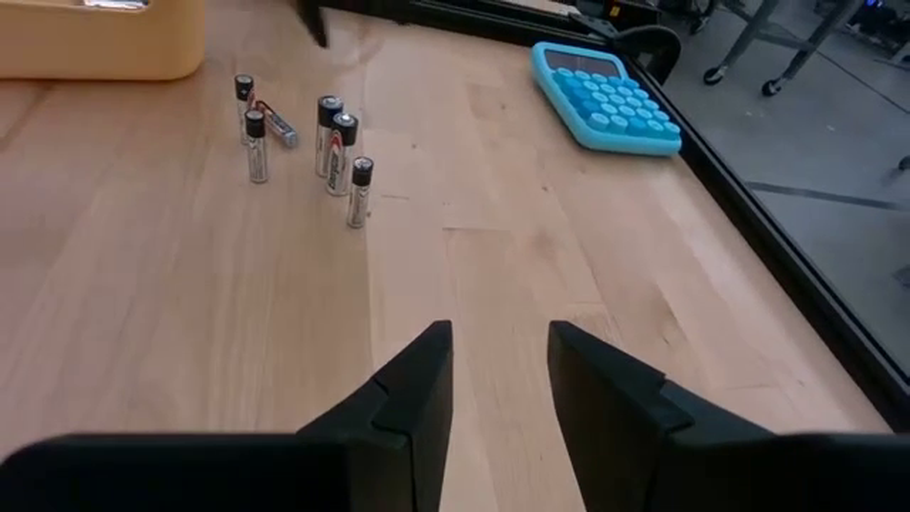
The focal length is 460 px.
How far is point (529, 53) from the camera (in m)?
0.510
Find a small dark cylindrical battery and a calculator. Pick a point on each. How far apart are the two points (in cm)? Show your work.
Small dark cylindrical battery: pixel (343, 141), depth ≈ 25.5 cm
Calculator: pixel (617, 121), depth ≈ 38.8 cm
Offset in the image plane ≈ 20.5 cm
Depth offset = 38.8 - 25.5 = 13.3 cm
Distance = sqrt(offset in the image plane^2 + depth offset^2) = sqrt(20.5^2 + 13.3^2) = 24.4 cm
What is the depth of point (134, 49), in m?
0.281
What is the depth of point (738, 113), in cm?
294.0
